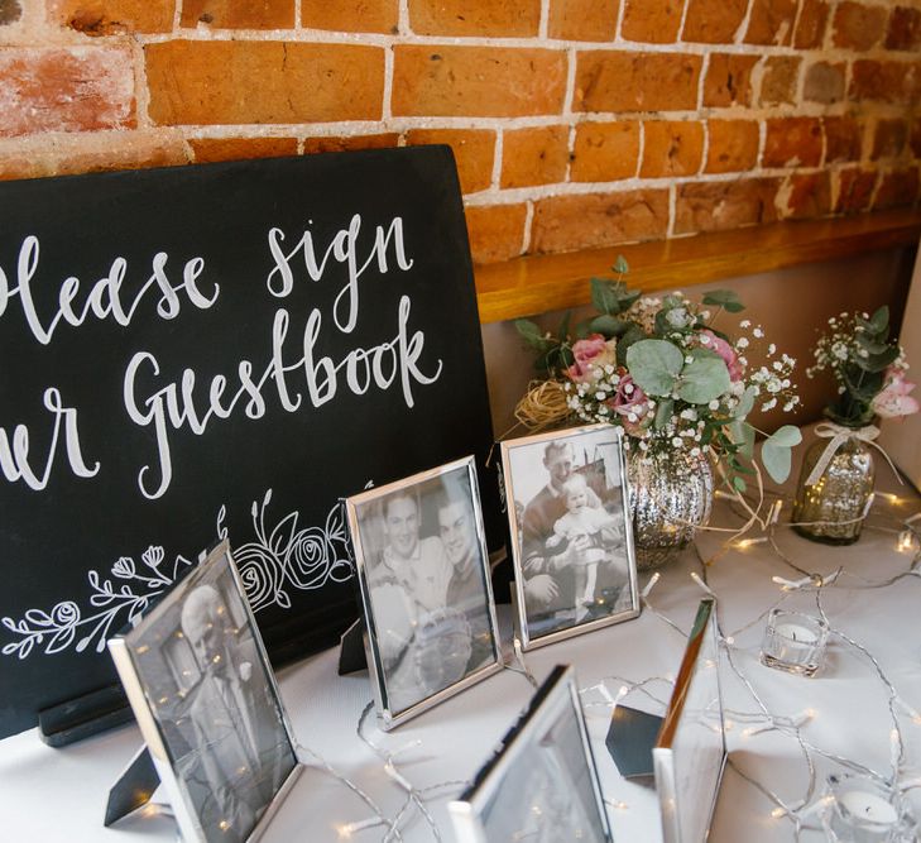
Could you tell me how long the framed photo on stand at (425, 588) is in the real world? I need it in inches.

7.1 inches

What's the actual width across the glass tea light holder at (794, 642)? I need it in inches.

1.9 inches

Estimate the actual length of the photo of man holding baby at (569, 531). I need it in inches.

6.4 inches

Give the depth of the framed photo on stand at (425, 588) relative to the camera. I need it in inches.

40.0 inches

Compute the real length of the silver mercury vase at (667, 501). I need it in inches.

4.2 inches

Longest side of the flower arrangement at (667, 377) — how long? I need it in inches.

10.1 inches

